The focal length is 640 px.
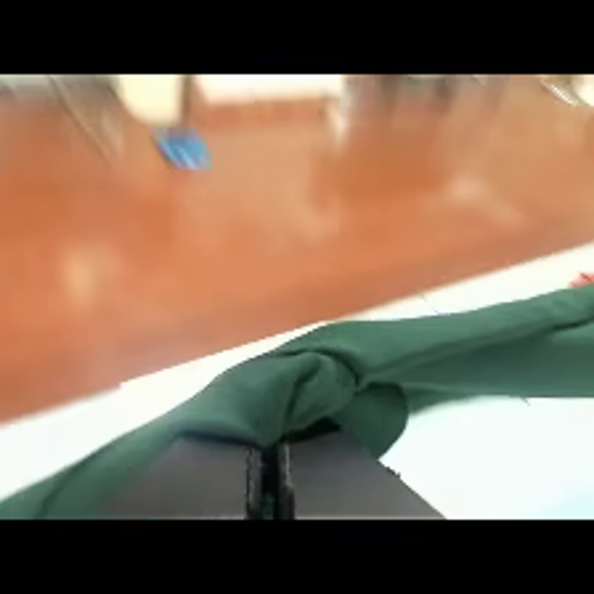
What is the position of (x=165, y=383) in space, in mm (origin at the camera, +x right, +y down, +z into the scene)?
(-156, 107, 897)

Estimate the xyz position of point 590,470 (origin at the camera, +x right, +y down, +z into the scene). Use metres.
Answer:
(0.475, 0.248, 0.966)

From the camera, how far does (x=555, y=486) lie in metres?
0.930

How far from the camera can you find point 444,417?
38.56 inches

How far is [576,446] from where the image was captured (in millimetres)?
997

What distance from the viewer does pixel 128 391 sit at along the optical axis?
874 mm

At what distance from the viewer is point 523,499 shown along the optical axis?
2.953 ft

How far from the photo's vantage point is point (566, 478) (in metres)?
0.945

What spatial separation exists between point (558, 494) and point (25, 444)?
73.6 cm

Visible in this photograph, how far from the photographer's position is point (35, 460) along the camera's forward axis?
77.7cm

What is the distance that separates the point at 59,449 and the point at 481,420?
622 mm

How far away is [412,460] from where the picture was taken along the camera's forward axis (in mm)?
910

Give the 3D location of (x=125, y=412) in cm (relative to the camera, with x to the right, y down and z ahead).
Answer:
(-20.1, 14.0, 85.0)

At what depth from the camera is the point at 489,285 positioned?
1.218 meters
